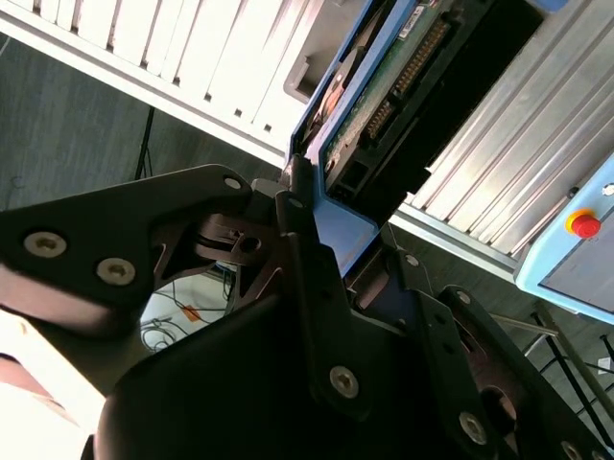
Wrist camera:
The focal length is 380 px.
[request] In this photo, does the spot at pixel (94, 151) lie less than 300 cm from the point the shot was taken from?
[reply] Yes.
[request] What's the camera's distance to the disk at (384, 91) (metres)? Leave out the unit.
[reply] 0.119
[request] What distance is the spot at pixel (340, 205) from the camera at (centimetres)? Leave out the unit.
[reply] 12.9
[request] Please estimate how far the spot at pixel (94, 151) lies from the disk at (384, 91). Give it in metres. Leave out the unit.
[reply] 1.493
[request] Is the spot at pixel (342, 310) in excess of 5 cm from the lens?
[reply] Yes.
